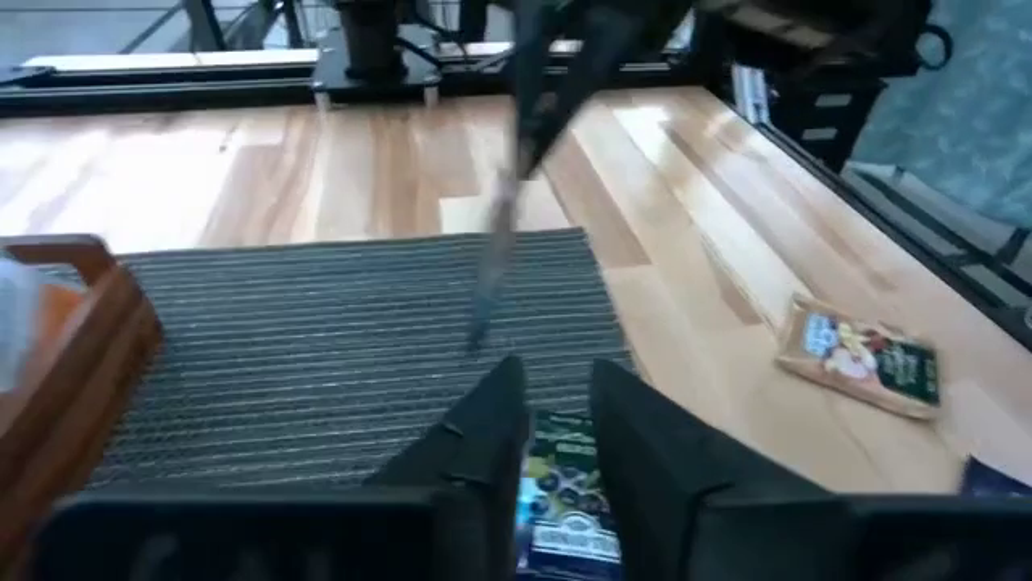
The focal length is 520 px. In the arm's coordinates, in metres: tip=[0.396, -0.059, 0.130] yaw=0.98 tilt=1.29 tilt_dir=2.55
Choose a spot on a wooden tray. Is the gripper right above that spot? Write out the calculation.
Wooden tray: pixel (62, 405)
Going straight down, the gripper lands: below the picture
Offset right in the picture ≈ -0.198 m
Offset up in the picture ≈ 0.067 m
Picture right, in the arm's axes = (cos(yaw), sin(yaw)) = (cos(0.98), sin(0.98)) = (0.557, 0.830)
Picture up, in the arm's axes = (-sin(yaw), cos(yaw)) = (-0.830, 0.557)
Move = offset right · picture right + offset up · picture up = -0.198 · (0.557, 0.830) + 0.067 · (-0.830, 0.557) = (-0.166, -0.127) m
Goal = tip + move = (0.396, -0.059) + (-0.166, -0.127) = (0.230, -0.186) m
Distance to move = √((-0.166)² + (-0.127)²) = 0.209 m
Lined up (within 0.02 m)? 0.209 ≥ 0.02, so no
